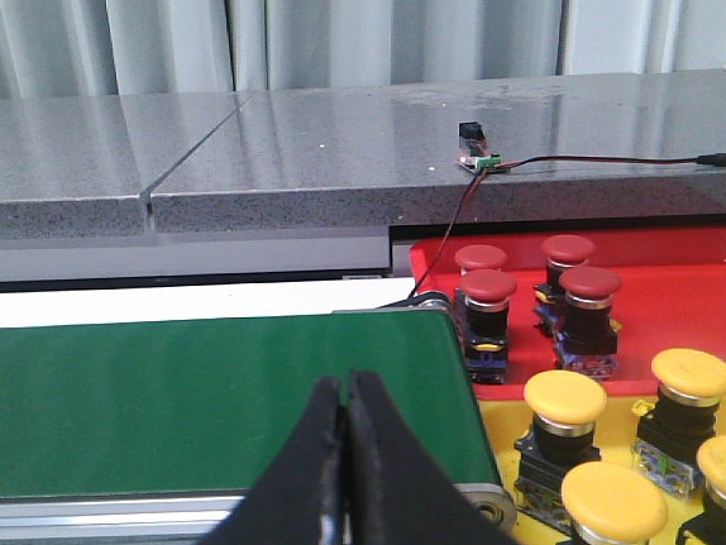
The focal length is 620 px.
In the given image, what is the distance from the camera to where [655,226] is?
0.59 meters

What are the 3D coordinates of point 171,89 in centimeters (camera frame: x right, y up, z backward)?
(-36.3, 34.7, -116.3)

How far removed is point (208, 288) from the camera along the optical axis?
0.60 metres

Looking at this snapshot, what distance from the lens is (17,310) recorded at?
579 millimetres

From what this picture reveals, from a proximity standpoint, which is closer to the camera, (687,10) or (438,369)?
(438,369)

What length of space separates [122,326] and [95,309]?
204 mm

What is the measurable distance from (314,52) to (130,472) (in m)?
1.02

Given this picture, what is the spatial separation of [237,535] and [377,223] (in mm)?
512

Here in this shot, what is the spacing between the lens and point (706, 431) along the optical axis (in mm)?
330

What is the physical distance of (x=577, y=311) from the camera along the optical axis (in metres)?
0.42

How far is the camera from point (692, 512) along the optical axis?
336 mm

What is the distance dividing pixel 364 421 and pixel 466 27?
1.14m

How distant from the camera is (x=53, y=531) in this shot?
270mm

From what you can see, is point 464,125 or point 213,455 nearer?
point 213,455

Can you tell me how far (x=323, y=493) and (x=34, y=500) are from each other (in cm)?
24.7

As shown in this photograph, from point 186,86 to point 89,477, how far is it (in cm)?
98.7

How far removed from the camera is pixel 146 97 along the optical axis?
1.09 metres

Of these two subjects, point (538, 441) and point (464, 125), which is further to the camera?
point (464, 125)

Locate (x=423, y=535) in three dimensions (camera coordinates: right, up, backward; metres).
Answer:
(0.006, -0.028, -0.067)

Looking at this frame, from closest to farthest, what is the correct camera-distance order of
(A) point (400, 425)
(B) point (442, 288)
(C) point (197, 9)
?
(A) point (400, 425) < (B) point (442, 288) < (C) point (197, 9)

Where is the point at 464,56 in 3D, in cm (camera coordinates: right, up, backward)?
(18.6, 39.6, -113.9)

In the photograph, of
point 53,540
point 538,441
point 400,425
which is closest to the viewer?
point 400,425

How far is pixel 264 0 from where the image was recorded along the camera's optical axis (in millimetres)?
1079
